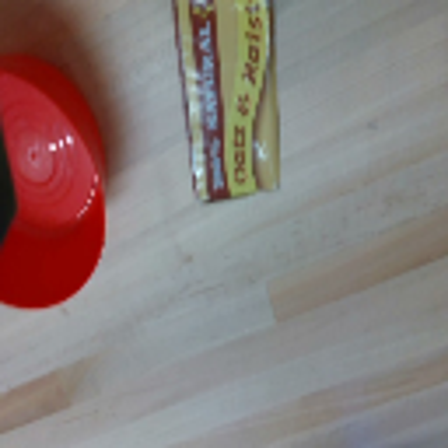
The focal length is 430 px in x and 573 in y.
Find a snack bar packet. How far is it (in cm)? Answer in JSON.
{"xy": [232, 99], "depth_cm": 16.8}
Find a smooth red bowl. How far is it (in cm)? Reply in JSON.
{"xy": [43, 187], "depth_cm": 31.0}
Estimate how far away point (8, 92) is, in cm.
28.2
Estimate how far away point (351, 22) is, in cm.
26.7
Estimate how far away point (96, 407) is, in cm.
40.7
